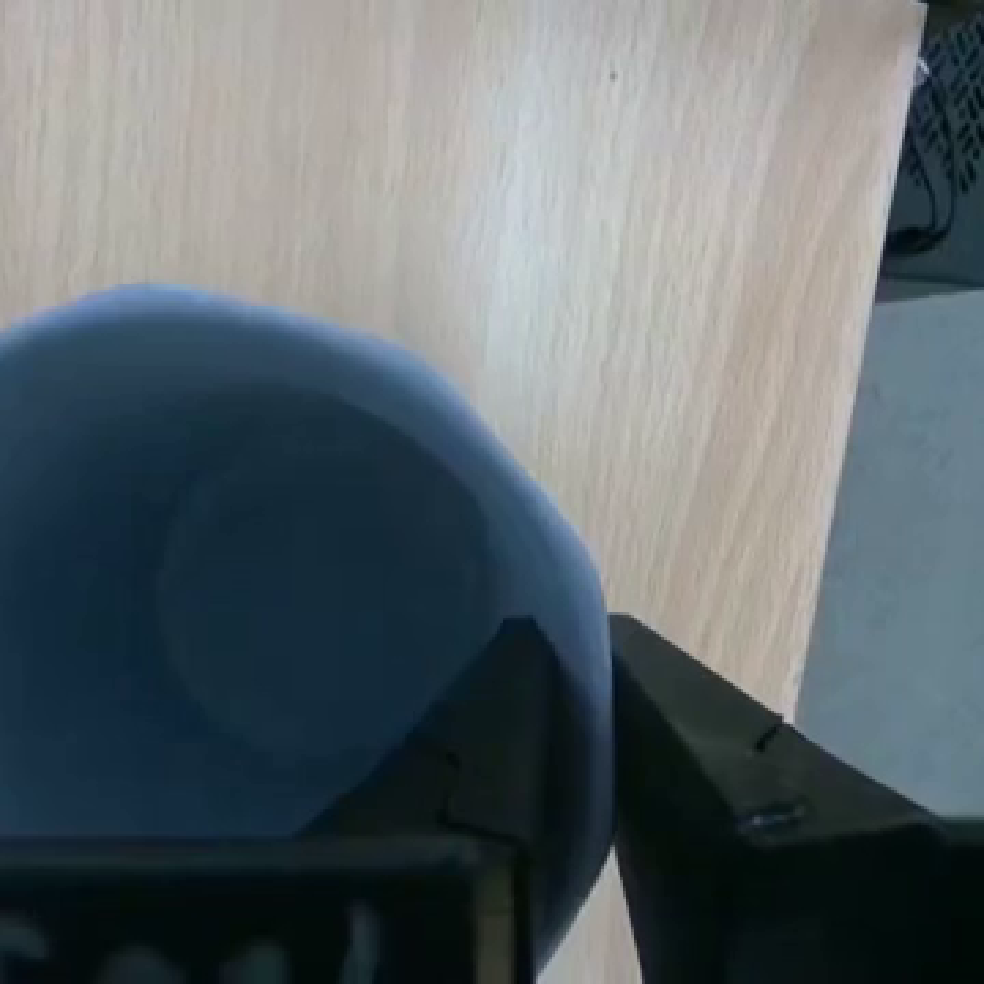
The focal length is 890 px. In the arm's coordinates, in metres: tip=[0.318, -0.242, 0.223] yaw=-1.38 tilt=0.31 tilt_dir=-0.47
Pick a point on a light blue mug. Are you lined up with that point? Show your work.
Light blue mug: pixel (192, 591)
Where the gripper would land: (444, 537)
Error right in the image ≈ -0.050 m
Error up in the image ≈ -0.004 m
Image right, in the arm's axes = (cos(yaw), sin(yaw)) = (cos(-1.38), sin(-1.38)) = (0.190, -0.982)
Image up, in the arm's axes = (-sin(yaw), cos(yaw)) = (0.982, 0.190)
Move = error right × image right + error up × image up = -0.050 × (0.190, -0.982) + (-0.004) × (0.982, 0.190) = (-0.013, 0.048) m
Target = tip + move = (0.318, -0.242) + (-0.013, 0.048) = (0.305, -0.194) m
Distance to move = √((-0.013)² + 0.048²) = 0.050 m
Lined up (within 0.02 m)? 0.050 ≥ 0.02, so no
